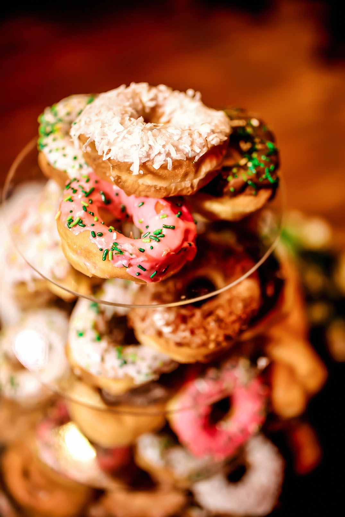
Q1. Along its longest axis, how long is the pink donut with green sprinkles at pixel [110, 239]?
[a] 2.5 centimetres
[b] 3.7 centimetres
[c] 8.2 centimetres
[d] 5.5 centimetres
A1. [c] 8.2 centimetres

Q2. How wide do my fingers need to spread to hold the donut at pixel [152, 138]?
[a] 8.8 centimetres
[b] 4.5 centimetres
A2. [a] 8.8 centimetres

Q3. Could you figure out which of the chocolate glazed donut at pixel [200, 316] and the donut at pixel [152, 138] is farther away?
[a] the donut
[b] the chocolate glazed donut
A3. [b] the chocolate glazed donut

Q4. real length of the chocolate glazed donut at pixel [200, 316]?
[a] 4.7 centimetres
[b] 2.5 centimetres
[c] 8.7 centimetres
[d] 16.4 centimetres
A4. [c] 8.7 centimetres

